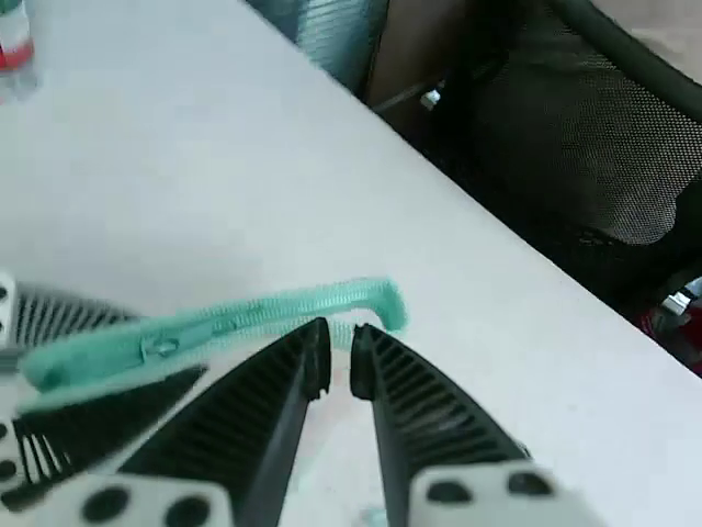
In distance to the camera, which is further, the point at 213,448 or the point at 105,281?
the point at 105,281

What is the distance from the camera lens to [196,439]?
86 mm

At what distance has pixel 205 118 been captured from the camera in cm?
48.6

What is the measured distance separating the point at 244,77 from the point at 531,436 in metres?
0.440

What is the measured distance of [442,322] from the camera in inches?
16.82

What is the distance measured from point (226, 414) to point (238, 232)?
34.1 centimetres

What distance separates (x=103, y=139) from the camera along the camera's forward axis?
43.9 cm

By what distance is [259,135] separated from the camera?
0.492 metres

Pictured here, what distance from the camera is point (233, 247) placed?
415 millimetres

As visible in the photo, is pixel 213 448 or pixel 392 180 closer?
pixel 213 448

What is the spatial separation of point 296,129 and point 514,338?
29.3 cm

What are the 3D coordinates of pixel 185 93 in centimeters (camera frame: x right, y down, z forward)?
(-15.7, -16.0, 49.6)

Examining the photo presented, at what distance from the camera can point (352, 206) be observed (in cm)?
47.3

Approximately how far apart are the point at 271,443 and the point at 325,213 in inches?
14.95

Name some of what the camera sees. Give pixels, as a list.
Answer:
- slider (161, 348)

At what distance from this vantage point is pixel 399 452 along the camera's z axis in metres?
0.087

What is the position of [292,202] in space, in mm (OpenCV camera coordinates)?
(-48, -49, 456)
